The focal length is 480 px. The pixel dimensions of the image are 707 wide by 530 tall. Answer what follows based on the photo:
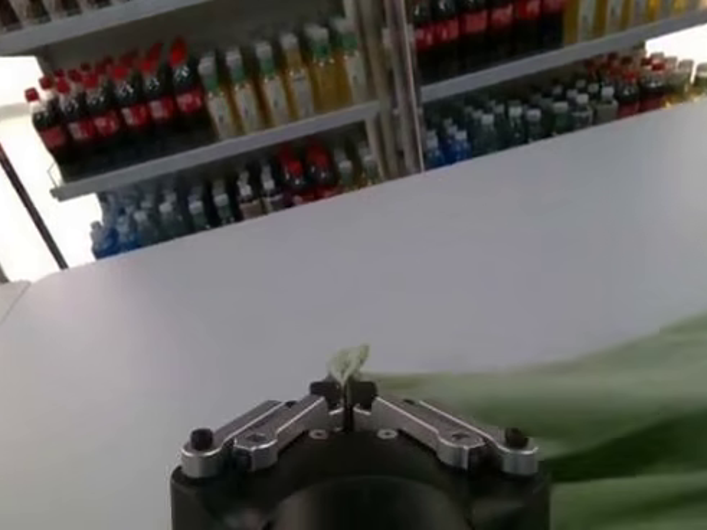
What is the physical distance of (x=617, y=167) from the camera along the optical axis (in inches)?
21.07

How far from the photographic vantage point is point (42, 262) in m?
1.916

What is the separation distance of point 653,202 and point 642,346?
0.210 metres

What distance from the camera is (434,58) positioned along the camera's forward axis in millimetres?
1268

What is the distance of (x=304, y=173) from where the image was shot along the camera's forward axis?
4.429 feet

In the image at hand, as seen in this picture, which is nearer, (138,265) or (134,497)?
(134,497)

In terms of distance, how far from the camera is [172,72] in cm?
113.9

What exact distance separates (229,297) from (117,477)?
0.640 feet

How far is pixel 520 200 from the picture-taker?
51.3cm

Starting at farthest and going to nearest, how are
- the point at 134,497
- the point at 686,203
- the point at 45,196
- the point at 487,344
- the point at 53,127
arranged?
the point at 45,196
the point at 53,127
the point at 686,203
the point at 487,344
the point at 134,497

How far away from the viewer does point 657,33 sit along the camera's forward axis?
1328 millimetres

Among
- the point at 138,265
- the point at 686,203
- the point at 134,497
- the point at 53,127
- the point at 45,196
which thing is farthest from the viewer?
the point at 45,196

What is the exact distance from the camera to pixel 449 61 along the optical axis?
4.196 feet

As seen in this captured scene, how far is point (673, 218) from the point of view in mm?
440

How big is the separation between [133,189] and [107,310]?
1.098 meters

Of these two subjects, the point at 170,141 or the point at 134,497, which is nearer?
the point at 134,497

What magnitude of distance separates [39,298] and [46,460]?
27.0 cm

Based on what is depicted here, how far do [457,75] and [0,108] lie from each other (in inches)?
60.00

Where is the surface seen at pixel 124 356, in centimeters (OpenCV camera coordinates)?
(-20.5, 8.2, 40.7)

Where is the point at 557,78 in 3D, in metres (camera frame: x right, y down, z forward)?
(0.646, -0.592, 1.570)

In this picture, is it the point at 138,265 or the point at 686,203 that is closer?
the point at 686,203

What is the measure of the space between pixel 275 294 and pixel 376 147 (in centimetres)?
100.7

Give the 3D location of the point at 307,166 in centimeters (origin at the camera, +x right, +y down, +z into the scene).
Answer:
(-13.4, -28.0, 135.1)
